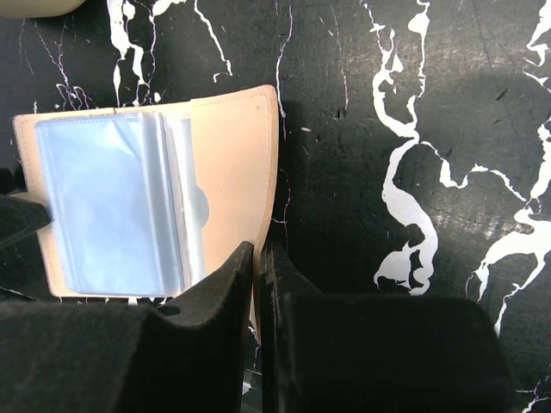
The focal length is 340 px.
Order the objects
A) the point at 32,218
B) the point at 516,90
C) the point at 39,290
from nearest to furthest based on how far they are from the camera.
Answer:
the point at 516,90 < the point at 32,218 < the point at 39,290

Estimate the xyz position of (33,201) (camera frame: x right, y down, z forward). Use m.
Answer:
(-0.137, -0.005, 0.189)

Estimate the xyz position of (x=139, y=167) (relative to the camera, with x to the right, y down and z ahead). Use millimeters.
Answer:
(-68, -21, 167)

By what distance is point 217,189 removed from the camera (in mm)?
161

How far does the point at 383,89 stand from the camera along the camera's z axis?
13.3cm

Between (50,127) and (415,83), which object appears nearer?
(415,83)

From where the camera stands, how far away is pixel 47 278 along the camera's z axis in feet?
0.767

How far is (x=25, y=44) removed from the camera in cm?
19.3

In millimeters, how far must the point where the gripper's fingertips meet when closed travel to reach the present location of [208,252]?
36

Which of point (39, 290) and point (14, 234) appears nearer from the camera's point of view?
point (14, 234)

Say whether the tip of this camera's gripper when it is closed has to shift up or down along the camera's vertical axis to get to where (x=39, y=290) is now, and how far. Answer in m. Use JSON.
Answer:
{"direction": "down", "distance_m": 0.041}

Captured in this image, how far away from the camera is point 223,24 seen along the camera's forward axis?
0.150 metres

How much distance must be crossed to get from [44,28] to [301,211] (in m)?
0.175

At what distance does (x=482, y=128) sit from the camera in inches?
4.90

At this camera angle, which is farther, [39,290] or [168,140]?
[39,290]

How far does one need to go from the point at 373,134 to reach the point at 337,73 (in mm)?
29

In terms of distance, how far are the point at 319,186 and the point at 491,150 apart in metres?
0.067

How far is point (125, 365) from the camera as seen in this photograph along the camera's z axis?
1.21 inches

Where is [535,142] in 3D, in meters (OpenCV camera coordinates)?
(0.093, -0.024, 0.120)

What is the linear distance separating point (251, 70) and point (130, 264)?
117 mm

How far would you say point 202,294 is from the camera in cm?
8.5

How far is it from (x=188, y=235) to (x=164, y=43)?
9.5cm

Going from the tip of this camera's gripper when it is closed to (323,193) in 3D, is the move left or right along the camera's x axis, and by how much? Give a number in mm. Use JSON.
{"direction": "right", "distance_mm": 29}

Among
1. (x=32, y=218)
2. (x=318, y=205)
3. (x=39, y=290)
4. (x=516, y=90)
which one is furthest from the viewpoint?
(x=39, y=290)

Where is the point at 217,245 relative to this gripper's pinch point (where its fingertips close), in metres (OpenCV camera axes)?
(-0.021, 0.001, 0.020)

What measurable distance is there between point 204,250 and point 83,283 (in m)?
0.076

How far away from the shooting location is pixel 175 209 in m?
0.173
